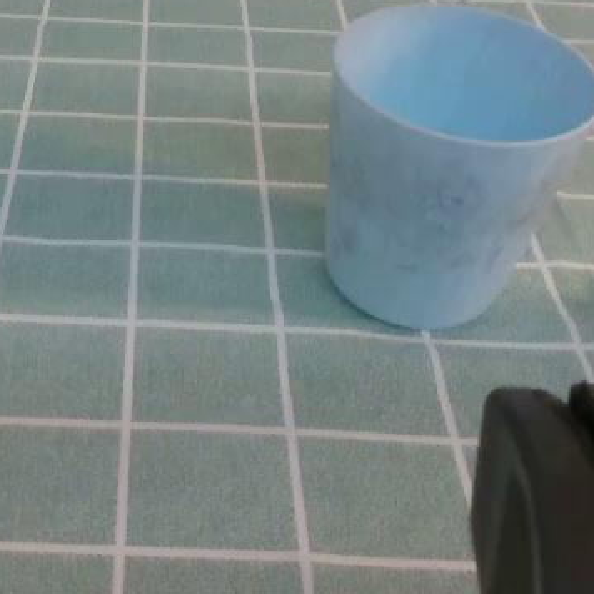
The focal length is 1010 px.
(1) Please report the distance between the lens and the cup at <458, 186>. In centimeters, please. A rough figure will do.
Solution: 30 centimeters
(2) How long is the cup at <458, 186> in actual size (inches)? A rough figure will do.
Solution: 4 inches
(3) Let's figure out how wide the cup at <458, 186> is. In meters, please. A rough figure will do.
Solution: 0.07 meters
